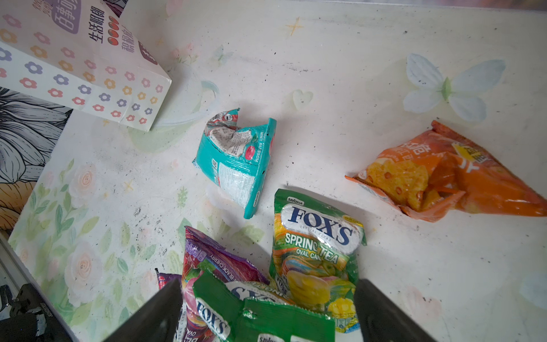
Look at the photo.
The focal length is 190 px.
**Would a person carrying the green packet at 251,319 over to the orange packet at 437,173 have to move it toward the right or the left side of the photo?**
right

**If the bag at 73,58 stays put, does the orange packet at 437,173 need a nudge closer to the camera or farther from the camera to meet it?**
farther

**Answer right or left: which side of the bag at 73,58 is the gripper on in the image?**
right

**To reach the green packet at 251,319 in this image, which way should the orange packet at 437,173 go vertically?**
down

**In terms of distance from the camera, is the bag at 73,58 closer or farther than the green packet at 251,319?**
farther

